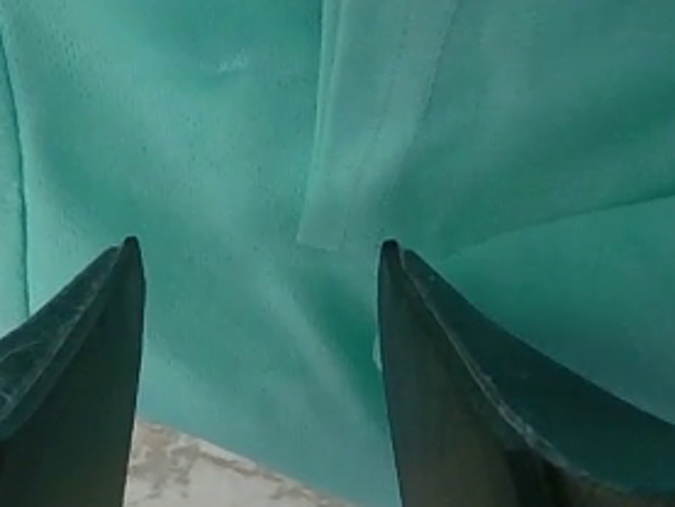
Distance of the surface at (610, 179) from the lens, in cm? 15.7
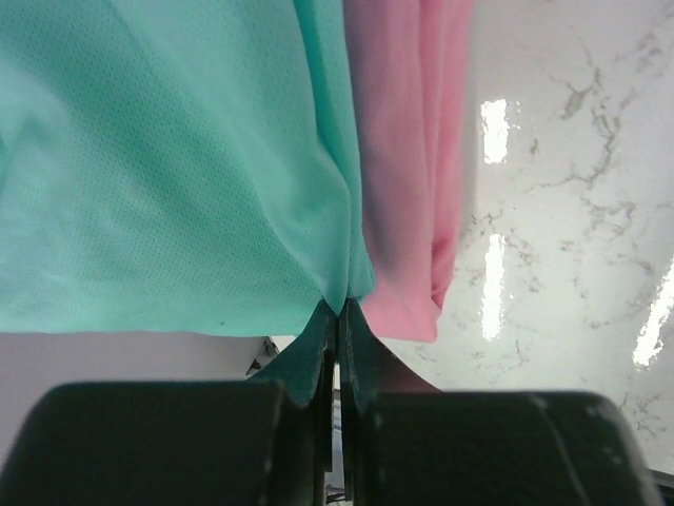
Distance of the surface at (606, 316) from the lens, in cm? 21.3
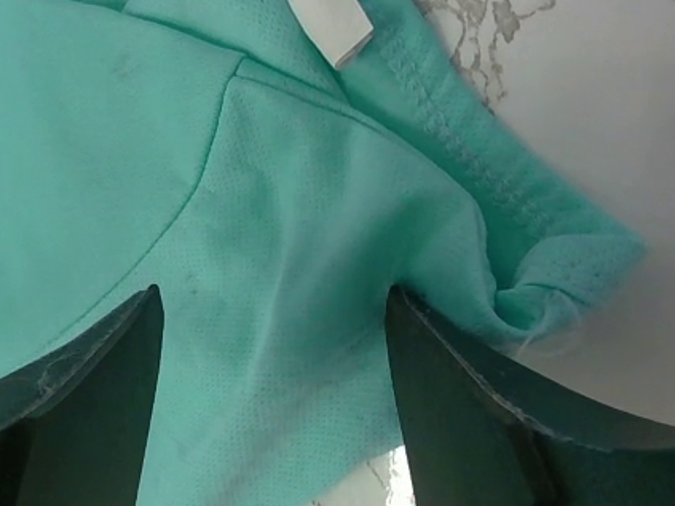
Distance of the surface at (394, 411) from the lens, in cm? 15.8
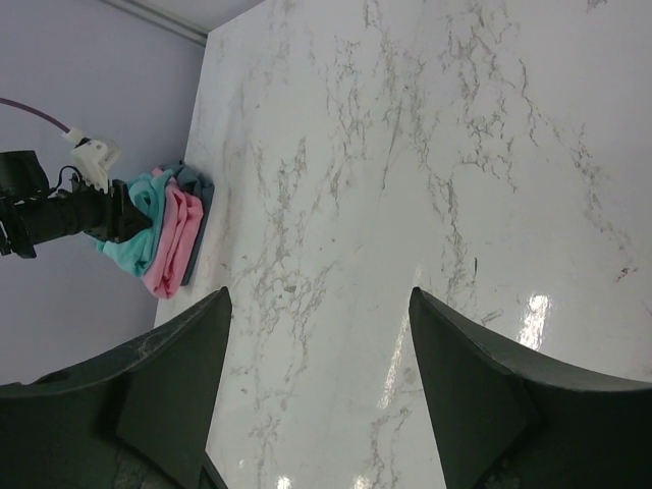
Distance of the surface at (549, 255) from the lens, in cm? 25.7
